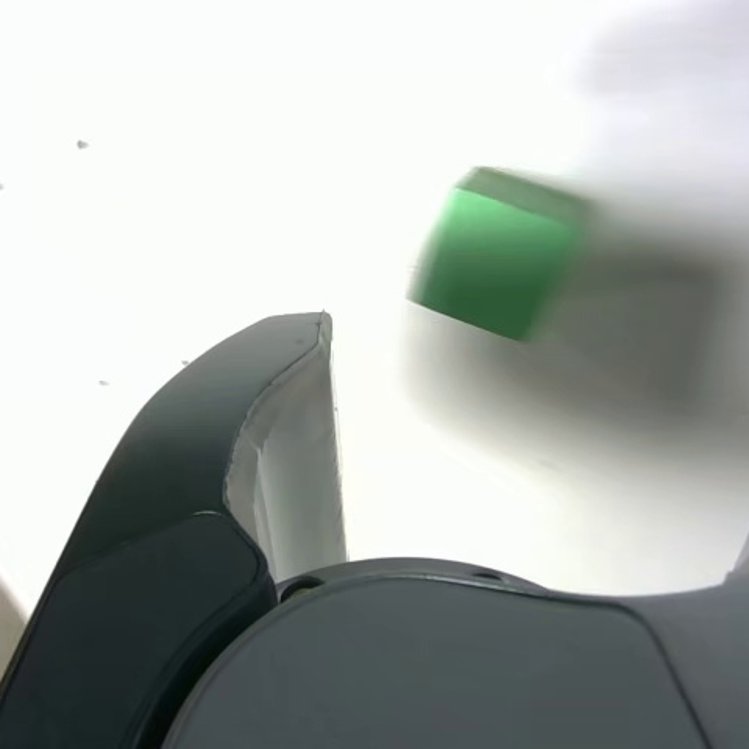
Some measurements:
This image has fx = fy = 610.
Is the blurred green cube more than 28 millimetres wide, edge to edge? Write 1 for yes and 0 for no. 1
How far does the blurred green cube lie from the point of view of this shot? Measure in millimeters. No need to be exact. 183 millimetres
